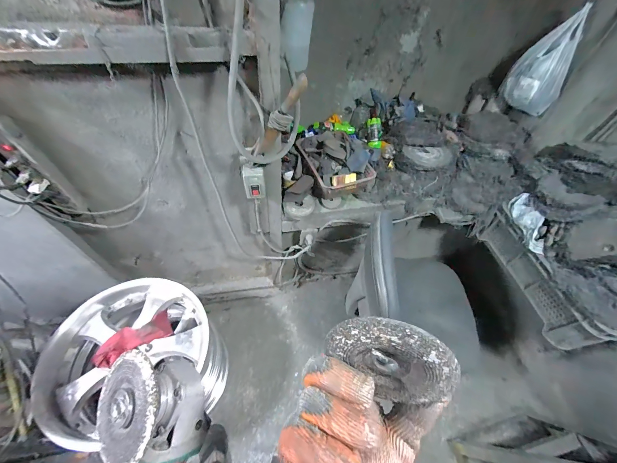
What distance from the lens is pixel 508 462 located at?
0.91 m

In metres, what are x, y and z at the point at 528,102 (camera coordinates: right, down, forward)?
(0.774, -0.452, 0.918)

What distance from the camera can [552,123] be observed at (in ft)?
2.99

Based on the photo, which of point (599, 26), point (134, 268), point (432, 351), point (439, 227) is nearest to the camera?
point (432, 351)

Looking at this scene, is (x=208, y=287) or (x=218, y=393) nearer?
(x=218, y=393)

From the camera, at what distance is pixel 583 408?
1.01m

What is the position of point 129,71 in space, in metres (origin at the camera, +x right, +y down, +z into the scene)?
(-0.389, -0.348, 0.568)

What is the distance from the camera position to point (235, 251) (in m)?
1.19

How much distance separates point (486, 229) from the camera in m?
1.02

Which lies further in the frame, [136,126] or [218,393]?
[218,393]

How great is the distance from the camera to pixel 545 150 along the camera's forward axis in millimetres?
913

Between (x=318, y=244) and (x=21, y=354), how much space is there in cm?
109.3

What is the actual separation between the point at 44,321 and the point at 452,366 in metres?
1.38

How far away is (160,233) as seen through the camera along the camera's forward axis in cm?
103.6

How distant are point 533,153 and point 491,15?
0.51m

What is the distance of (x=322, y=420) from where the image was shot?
0.17 m

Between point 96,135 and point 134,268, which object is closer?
point 96,135

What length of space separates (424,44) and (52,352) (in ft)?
5.49

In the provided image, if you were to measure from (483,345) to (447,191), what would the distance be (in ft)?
3.13

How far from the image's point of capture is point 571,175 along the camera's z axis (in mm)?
826

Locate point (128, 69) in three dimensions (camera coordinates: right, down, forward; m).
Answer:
(-0.389, -0.350, 0.564)

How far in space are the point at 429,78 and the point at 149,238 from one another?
1311 millimetres

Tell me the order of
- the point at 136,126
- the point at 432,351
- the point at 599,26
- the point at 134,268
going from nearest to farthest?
the point at 432,351, the point at 136,126, the point at 599,26, the point at 134,268
